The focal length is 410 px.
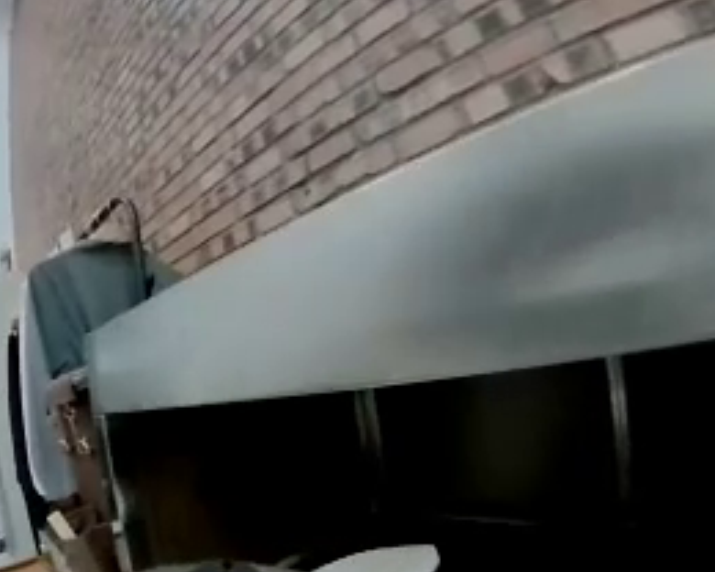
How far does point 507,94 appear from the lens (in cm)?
64.5

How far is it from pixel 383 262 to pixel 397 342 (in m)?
0.031

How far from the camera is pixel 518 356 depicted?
13.6cm

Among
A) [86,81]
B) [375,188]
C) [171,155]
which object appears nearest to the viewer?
[375,188]

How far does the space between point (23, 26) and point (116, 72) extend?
247.0 cm

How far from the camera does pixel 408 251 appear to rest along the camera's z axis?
0.523 ft

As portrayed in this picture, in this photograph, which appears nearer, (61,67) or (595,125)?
(595,125)

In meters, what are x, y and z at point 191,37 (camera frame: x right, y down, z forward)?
(-0.442, -0.755, 1.105)

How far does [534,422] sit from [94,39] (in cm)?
214.7

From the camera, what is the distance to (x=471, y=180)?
0.482 feet

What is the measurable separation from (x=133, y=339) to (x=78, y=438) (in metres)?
0.247

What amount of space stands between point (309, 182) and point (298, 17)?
386 millimetres

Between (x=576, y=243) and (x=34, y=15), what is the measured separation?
3823mm

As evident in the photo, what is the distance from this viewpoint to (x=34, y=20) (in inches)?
90.50

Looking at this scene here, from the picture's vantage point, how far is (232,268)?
216mm

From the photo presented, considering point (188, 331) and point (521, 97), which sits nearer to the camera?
point (188, 331)

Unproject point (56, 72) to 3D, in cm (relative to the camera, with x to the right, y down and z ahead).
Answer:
(-158.5, -129.5, 187.5)

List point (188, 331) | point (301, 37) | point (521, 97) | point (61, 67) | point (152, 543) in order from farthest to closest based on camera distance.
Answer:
point (61, 67)
point (301, 37)
point (521, 97)
point (152, 543)
point (188, 331)

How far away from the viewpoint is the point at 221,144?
3.377ft

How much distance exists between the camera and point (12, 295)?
1.777 m

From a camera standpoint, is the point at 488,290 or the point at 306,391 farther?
the point at 306,391

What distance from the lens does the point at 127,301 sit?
0.888m

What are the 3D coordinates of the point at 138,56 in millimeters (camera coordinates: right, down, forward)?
(-717, -853, 1289)
